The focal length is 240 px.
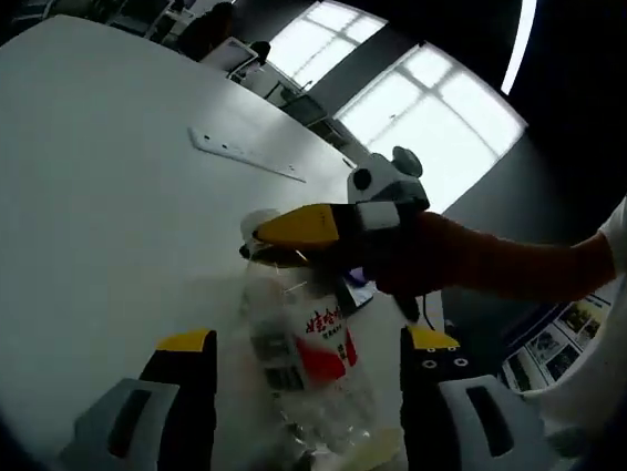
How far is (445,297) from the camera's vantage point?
7.020 feet

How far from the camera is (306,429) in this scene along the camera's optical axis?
0.334 feet

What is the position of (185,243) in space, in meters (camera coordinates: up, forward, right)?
(-0.007, 0.168, -0.103)

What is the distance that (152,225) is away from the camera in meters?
0.150

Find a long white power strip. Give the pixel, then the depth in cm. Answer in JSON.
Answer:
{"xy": [242, 153], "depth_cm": 35.8}

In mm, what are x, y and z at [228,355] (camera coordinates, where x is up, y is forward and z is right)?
(-81, 135, -57)

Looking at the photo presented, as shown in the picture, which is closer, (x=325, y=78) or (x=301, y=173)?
(x=301, y=173)

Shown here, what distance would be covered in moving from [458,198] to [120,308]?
2591 mm

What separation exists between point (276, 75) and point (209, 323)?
3.856 metres

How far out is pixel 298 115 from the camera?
54.42 inches

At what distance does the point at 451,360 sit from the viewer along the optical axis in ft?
0.231

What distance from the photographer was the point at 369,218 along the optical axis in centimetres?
15.0

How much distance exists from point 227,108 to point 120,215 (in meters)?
0.444

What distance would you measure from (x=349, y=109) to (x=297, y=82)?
101.0 centimetres

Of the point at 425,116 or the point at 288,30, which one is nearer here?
the point at 425,116

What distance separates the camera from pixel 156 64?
1.072 ft

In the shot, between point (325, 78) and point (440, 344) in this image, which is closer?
point (440, 344)

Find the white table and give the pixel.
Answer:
[82,185]

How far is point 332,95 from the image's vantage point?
8.722 feet
